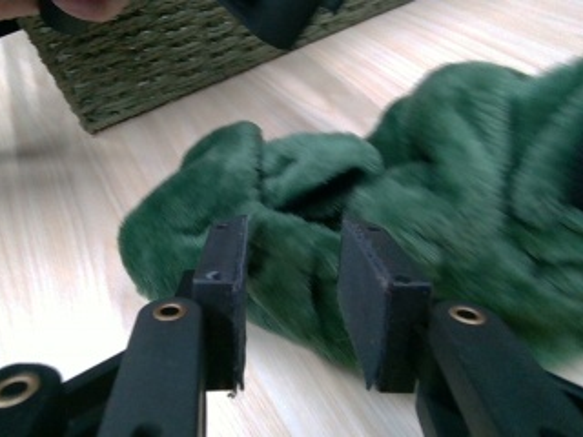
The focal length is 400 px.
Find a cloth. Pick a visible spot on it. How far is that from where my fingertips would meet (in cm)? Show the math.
Where the fingertips would meet: pixel (285, 241), depth: about 11.2 cm
Cloth: pixel (458, 177), depth: about 13.9 cm
Forward = object depth - fingertip depth = 13.9 - 11.2 = 2.7 cm
Right of the fingertips: about 6.3 cm
Down from the fingertips: about -2.1 cm
Total distance = sqrt(forward^2 + right^2 + down^2) = sqrt(2.7^2 + 6.3^2 + (-2.1)^2) = 7.2 cm
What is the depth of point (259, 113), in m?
0.283
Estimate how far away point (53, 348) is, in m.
0.194
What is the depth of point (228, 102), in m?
0.297
